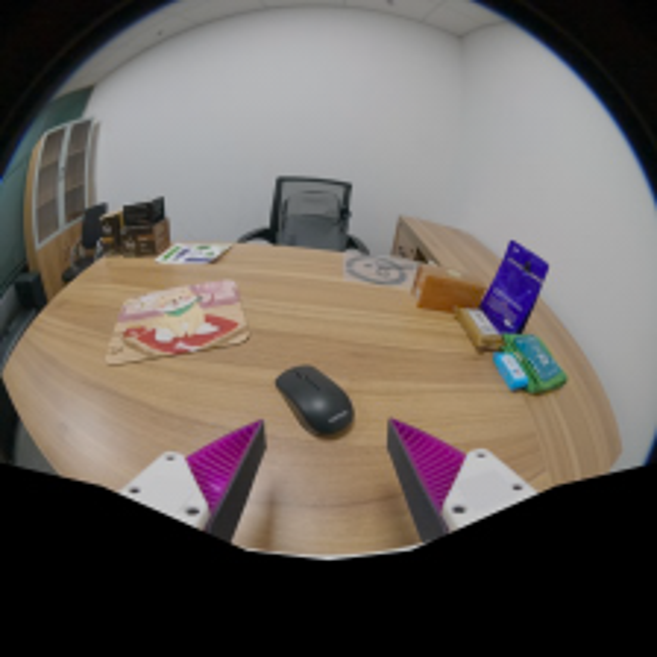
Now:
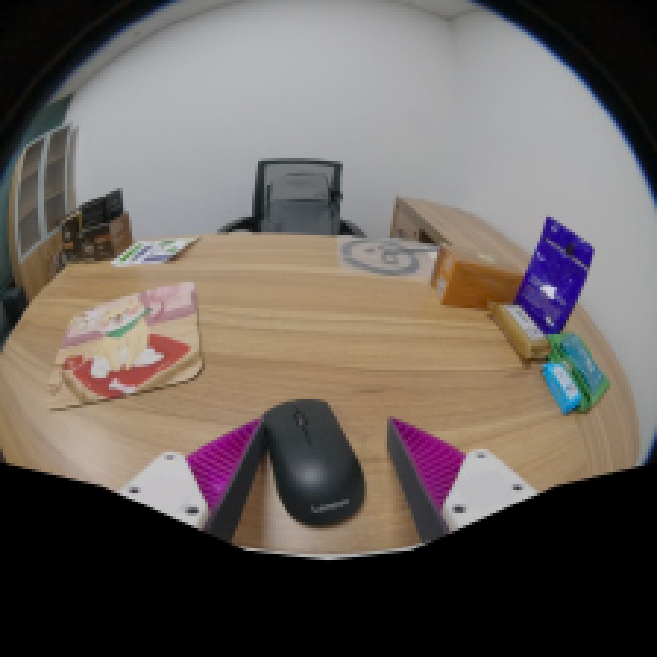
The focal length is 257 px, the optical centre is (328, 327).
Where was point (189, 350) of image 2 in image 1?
[238, 325]
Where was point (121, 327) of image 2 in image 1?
[179, 308]
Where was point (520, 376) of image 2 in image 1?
[473, 360]
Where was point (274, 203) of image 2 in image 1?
[289, 217]
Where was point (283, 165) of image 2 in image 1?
[299, 183]
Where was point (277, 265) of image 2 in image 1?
[297, 273]
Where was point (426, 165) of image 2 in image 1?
[429, 186]
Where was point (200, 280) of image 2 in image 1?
[239, 279]
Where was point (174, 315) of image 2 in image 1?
[223, 302]
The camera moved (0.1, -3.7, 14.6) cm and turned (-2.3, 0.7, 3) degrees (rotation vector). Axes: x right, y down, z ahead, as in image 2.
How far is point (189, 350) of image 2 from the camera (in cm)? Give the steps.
Match in image 1: (238, 325)
Lens distortion: too large to triangulate
Estimated depth ≈ 25.2 cm
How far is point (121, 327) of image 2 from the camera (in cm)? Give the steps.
Match in image 1: (179, 308)
Lens distortion: too large to triangulate
Estimated depth ≈ 26.7 cm
